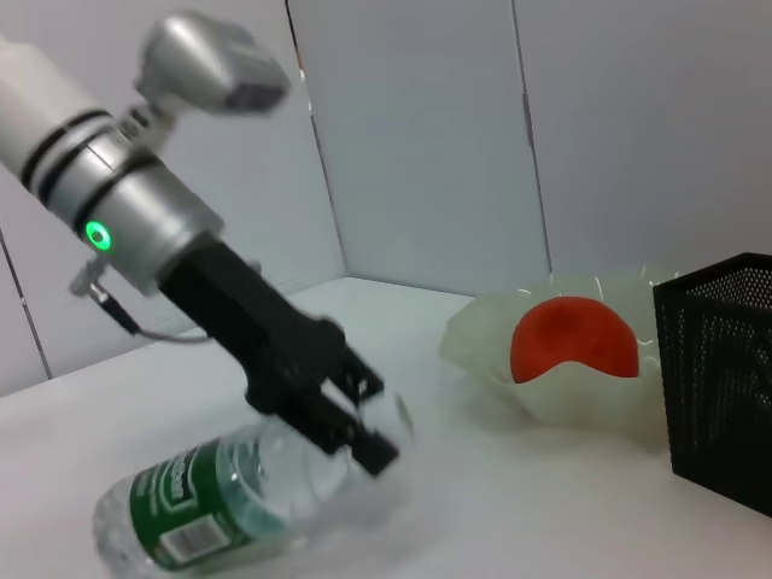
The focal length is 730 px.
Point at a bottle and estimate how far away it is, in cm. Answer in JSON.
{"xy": [247, 487], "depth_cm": 36.9}
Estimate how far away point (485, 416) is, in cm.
52.3
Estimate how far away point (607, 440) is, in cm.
45.7
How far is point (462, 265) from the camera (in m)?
0.808
